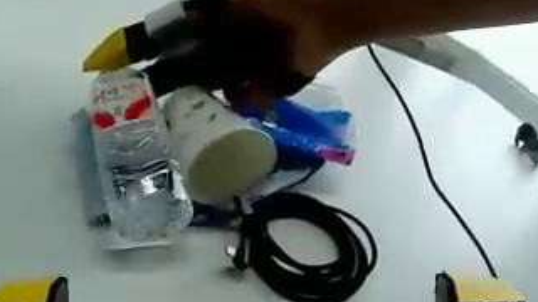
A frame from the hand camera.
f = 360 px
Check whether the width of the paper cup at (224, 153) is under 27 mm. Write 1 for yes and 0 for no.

0

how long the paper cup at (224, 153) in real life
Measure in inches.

4 in

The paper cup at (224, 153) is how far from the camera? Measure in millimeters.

241 mm

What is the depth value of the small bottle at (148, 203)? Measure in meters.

0.21 m

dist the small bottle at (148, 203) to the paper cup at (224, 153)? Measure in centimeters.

6 cm

